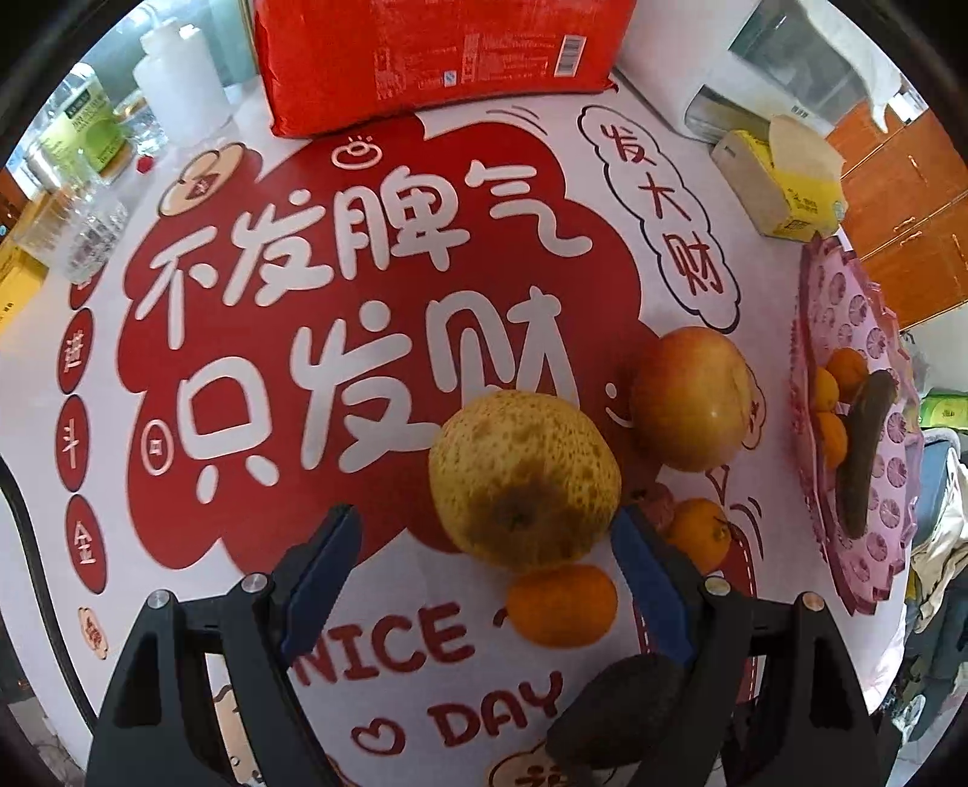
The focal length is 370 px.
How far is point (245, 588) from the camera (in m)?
0.07
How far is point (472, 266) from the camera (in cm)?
18.5
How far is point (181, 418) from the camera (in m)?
0.15
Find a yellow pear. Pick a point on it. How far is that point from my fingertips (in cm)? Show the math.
Where the fingertips would meet: pixel (480, 508), depth ≈ 13.1 cm
Yellow pear: pixel (526, 479), depth ≈ 11.0 cm
Forward = object depth − fingertip depth = 11.0 − 13.1 = -2.1 cm
Right of the fingertips ≈ 1.4 cm
Down from the fingertips ≈ -1.4 cm
Total distance = √(forward² + right² + down²) = √((-2.1)² + 1.4² + (-1.4)²) = 2.9 cm
